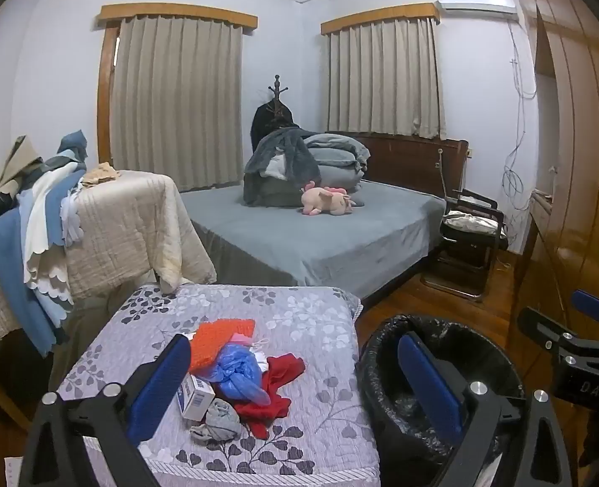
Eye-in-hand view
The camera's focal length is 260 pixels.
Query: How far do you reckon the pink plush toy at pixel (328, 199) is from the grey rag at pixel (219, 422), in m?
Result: 1.30
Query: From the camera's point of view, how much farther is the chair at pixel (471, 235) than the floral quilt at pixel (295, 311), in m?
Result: 0.76
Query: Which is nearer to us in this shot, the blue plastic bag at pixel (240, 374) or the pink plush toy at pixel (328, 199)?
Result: blue plastic bag
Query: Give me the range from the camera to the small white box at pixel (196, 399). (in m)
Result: 0.27
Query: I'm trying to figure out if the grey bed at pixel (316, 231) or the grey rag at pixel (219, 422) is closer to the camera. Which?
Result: grey rag
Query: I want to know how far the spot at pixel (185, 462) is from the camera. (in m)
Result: 0.23
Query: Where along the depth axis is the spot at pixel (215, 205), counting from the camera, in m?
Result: 1.72
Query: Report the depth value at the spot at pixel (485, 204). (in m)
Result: 1.59
